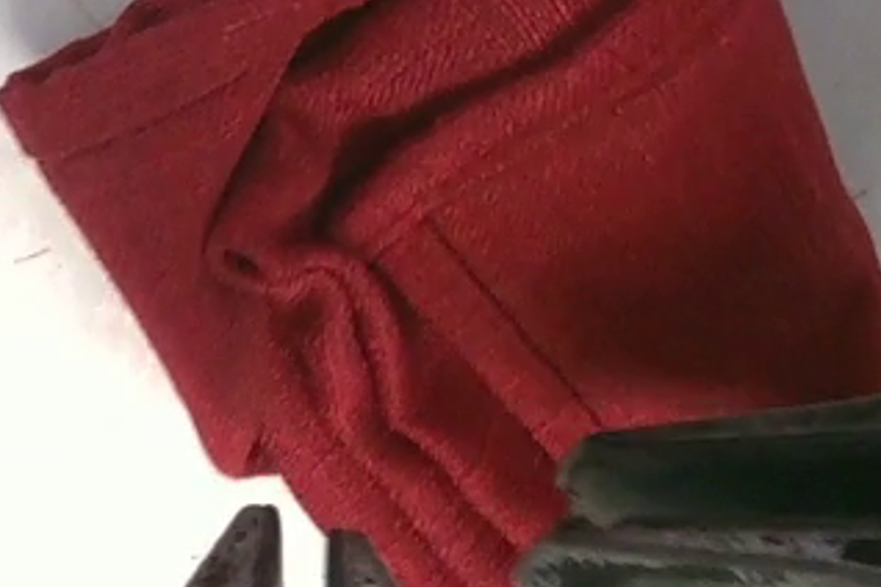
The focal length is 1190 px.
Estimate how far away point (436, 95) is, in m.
0.146
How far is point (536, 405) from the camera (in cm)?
17.9
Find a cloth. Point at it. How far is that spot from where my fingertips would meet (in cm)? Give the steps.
Where the fingertips would meet: pixel (295, 551), depth ~ 14.9 cm
Cloth: pixel (436, 156), depth ~ 15.0 cm
Forward = object depth - fingertip depth = 15.0 - 14.9 = 0.1 cm
Right of the fingertips ~ 1.8 cm
Down from the fingertips ~ -5.0 cm
Straight-line distance = sqrt(forward**2 + right**2 + down**2) = sqrt(0.1**2 + 1.8**2 + (-5.0)**2) = 5.3 cm
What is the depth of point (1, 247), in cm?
17.1
